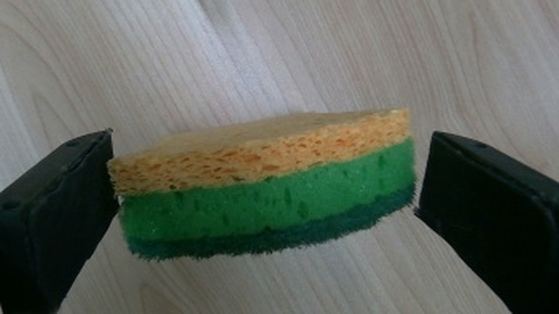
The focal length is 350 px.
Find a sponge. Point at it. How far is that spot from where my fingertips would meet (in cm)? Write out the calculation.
Where the fingertips would meet: at (265, 142), depth ≈ 11.2 cm
Sponge: at (274, 184), depth ≈ 7.8 cm
Ahead = object depth - fingertip depth = 7.8 - 11.2 = -3.4 cm
Right of the fingertips ≈ -0.1 cm
Down from the fingertips ≈ 0.7 cm
Distance = √(ahead² + right² + down²) = √((-3.4)² + (-0.1)² + 0.7²) = 3.5 cm
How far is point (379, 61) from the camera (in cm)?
18.4
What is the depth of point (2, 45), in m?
0.167
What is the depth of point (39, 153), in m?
0.169
